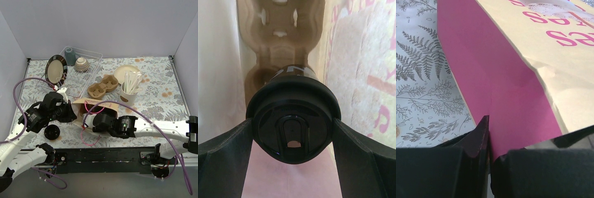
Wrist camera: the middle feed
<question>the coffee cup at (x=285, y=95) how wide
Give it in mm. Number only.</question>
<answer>78</answer>
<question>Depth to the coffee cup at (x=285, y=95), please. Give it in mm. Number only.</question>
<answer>128</answer>
